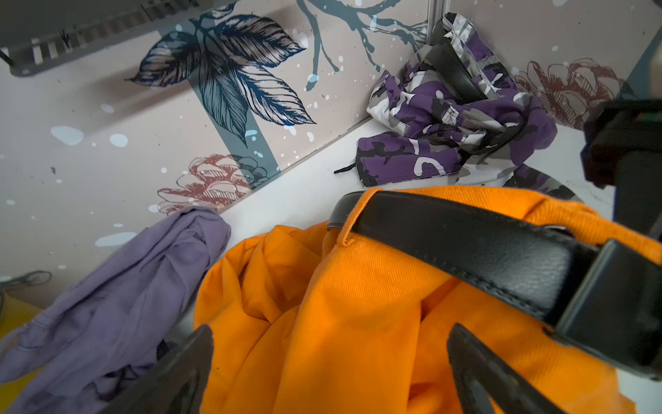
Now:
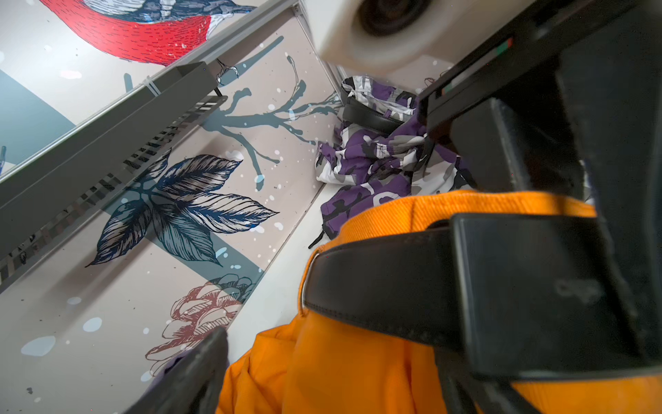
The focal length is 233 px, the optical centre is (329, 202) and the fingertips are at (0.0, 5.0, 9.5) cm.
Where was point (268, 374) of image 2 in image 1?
[278, 262]
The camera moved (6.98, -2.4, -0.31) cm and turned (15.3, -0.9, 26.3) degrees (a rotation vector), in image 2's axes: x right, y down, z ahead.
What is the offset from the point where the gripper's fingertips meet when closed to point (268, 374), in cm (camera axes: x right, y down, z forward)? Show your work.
Match in image 1: (278, 262)
Lens distortion: small
With the camera's turn undone = (278, 262) rotated by (-15.3, 0.9, -26.3) degrees = (327, 351)
Disparity in x = 327 - 268 = 59 px
Pixels from centre = 327 - 329 = -2 px
Depth = (focal length * move right - pixels from centre * move ahead) / disparity = (233 * 6.98 - (-2) * (-0.31)) / 59 = (1626.34 - 0.62) / 59 = 1625.72 / 59 = 27.6 cm
Right of the camera ≈ -7.3 cm
Down from the camera ≈ 19.1 cm
Offset = (right, down, depth) - fingertips = (-7.3, 19.1, 27.6) - (0.0, 5.0, 9.5) = (-7.3, 14.1, 18.1) cm
Is that point where the fingertips would close? no
